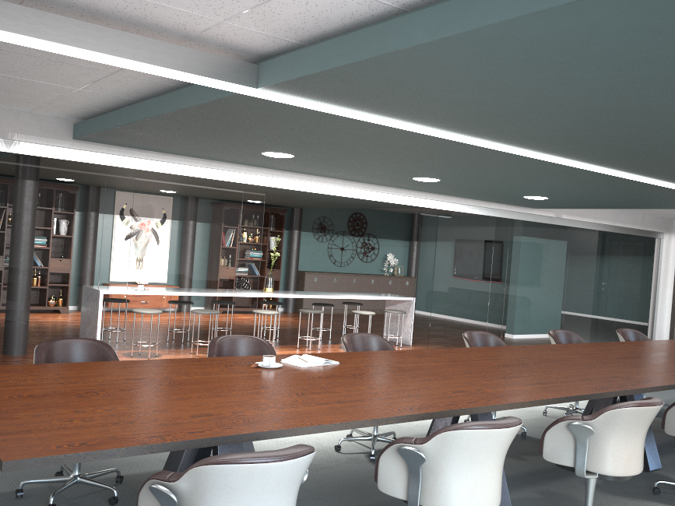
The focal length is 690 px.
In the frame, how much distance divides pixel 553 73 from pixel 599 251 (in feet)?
26.4

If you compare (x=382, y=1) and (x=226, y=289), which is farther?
(x=226, y=289)

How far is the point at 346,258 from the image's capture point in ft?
47.7

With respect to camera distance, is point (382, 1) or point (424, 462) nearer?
point (382, 1)

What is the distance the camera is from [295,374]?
11.3ft

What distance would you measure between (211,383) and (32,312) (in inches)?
116

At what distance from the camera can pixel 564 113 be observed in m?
3.09

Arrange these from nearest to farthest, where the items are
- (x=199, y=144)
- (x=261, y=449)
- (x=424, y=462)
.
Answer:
(x=424, y=462) → (x=261, y=449) → (x=199, y=144)

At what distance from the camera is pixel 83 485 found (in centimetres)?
365

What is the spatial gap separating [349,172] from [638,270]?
20.7 feet

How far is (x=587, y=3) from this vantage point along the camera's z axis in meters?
1.78

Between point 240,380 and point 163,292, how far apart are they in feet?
9.95

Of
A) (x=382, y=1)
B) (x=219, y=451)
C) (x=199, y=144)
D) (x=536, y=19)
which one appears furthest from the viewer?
(x=199, y=144)

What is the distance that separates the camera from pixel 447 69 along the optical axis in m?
2.52

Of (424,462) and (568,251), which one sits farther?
(568,251)

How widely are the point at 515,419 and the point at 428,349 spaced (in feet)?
6.85

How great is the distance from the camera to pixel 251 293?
656 cm

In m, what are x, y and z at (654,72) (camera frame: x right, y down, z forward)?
(1.08, -0.61, 2.34)

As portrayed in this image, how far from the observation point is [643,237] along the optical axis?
416 inches

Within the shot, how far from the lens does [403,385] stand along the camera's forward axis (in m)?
3.36

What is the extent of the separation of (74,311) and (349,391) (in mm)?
3297

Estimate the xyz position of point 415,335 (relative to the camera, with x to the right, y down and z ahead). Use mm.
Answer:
(887, 935, 7844)

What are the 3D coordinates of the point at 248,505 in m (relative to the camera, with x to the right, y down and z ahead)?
(-0.25, 0.72, 1.97)
